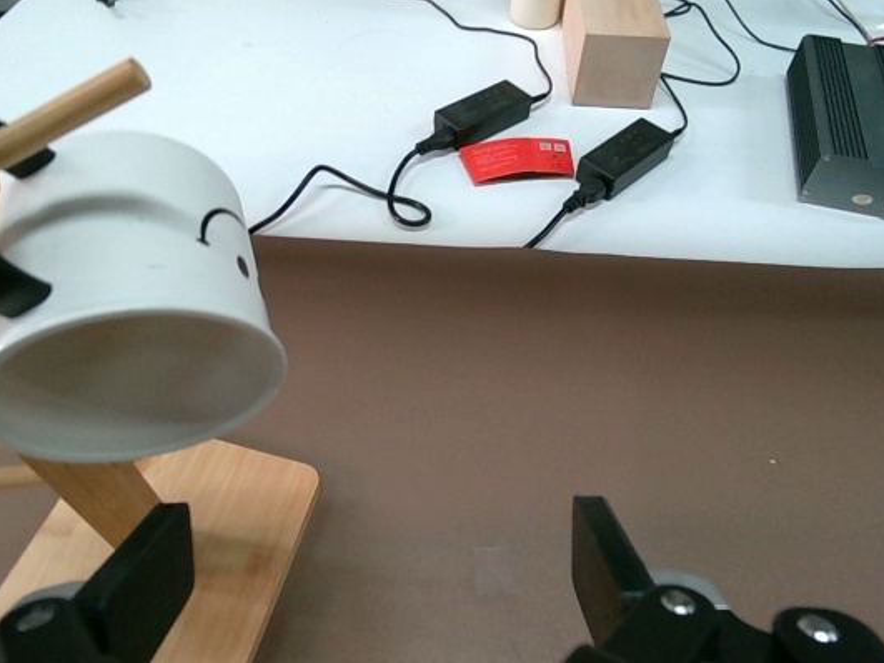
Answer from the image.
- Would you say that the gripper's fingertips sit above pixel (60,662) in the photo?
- Yes.
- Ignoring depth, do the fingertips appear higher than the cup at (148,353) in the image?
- No.
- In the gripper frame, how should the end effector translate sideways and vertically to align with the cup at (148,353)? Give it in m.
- It's 0.092 m to the left and 0.025 m up.
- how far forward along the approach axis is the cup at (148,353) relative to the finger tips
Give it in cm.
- 7.5 cm ahead.
